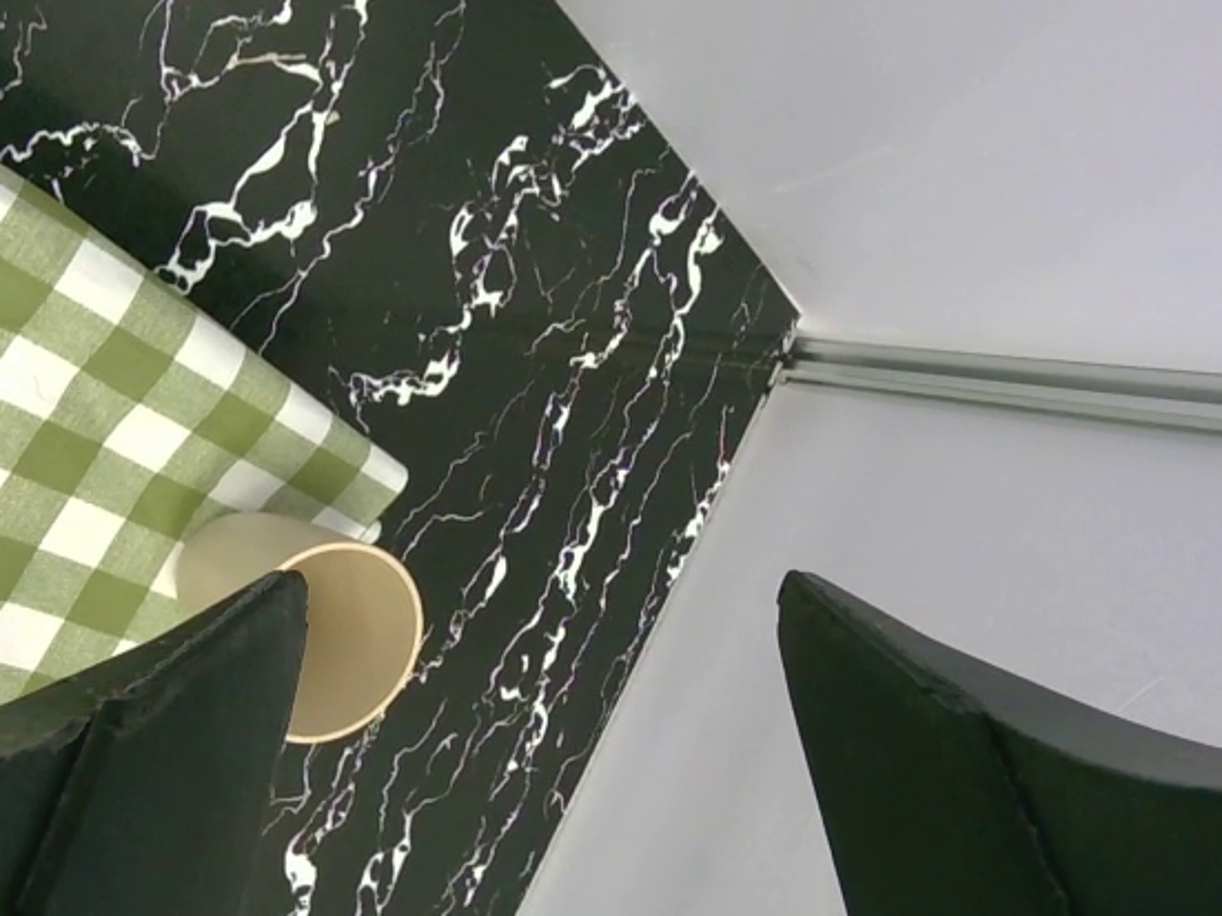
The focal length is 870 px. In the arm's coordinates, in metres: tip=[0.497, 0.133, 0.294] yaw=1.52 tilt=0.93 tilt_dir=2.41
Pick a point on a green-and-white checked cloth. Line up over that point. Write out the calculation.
Green-and-white checked cloth: at (43, 418)
Going straight down, the gripper lands at: (118, 424)
Gap right in the picture ~ -0.026 m
Gap up in the picture ~ 0.006 m
Picture right, in the arm's axes = (cos(yaw), sin(yaw)) = (cos(1.52), sin(1.52)) = (0.051, 0.999)
Picture up, in the arm's axes = (-sin(yaw), cos(yaw)) = (-0.999, 0.051)
Move = gap right * picture right + gap up * picture up = -0.026 * (0.051, 0.999) + 0.006 * (-0.999, 0.051) = (-0.007, -0.026) m
Target = tip + move = (0.497, 0.133) + (-0.007, -0.026) = (0.490, 0.107) m
Distance to move = sqrt((-0.007)**2 + (-0.026)**2) = 0.027 m
Lined up before moving (within 0.02 m)? 0.027 >= 0.02, so no
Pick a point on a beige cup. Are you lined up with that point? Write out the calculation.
Beige cup: at (364, 602)
Going straight down, the gripper lands at: (118, 424)
Gap right in the picture ~ 0.072 m
Gap up in the picture ~ -0.075 m
Picture right, in the arm's axes = (cos(yaw), sin(yaw)) = (cos(1.52), sin(1.52)) = (0.051, 0.999)
Picture up, in the arm's axes = (-sin(yaw), cos(yaw)) = (-0.999, 0.051)
Move = gap right * picture right + gap up * picture up = 0.072 * (0.051, 0.999) + (-0.075) * (-0.999, 0.051) = (0.079, 0.068) m
Target = tip + move = (0.497, 0.133) + (0.079, 0.068) = (0.576, 0.201) m
Distance to move = sqrt(0.079**2 + 0.068**2) = 0.104 m
Lined up (within 0.02 m)? 0.104 >= 0.02, so no
